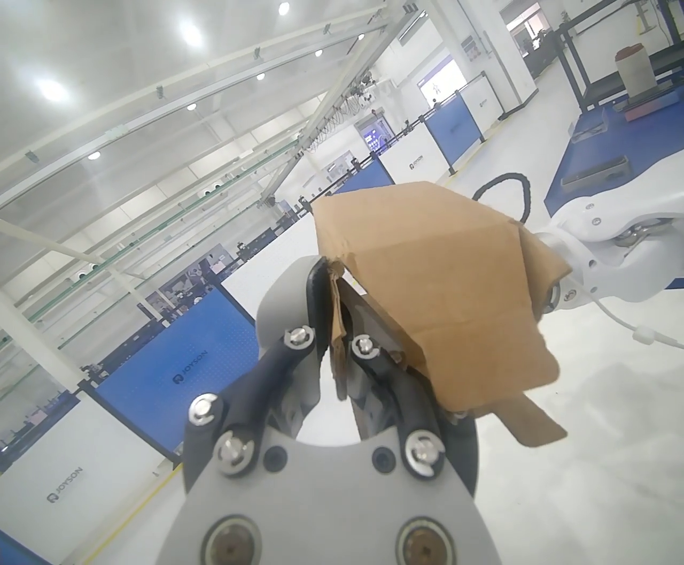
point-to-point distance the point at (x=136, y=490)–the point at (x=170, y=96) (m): 5.2
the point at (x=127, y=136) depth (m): 3.9
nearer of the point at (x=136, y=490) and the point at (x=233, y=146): point at (x=136, y=490)
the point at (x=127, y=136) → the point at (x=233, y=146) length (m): 2.1
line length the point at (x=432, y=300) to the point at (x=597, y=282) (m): 0.2
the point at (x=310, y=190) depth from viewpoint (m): 6.1
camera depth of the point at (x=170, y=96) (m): 3.8
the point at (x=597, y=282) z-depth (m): 0.2
